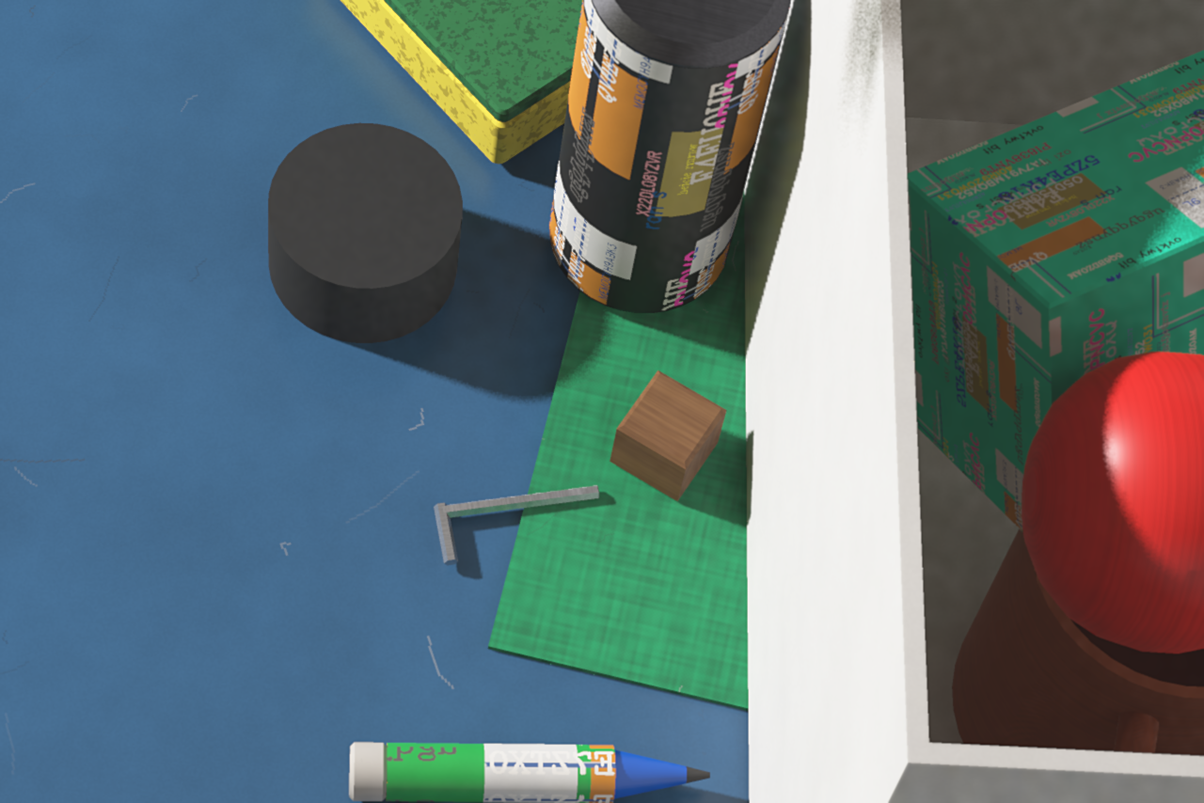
Measured from the camera, the cap at x=364, y=232 is 845 mm away.
From the lens, the marker at x=506, y=773 is about 791 mm away.
In camera coordinates, the hex key at x=499, y=506 has a depth of 839 mm.
Between the spot at pixel x=1164, y=585 and the can at x=659, y=144, the object deeper in the scene is the can at x=659, y=144.
From the lens, the spot at pixel x=924, y=520 is about 849 mm away.
Between the spot at pixel x=153, y=130 and the spot at pixel x=807, y=722, the nearer to the camera turns out to be the spot at pixel x=807, y=722.
Seen from the camera, the spot at pixel x=791, y=9 lies at a depth of 814 mm.
A string stretched from the cap at x=364, y=232 to the hex key at x=499, y=506 would measure 86 mm.
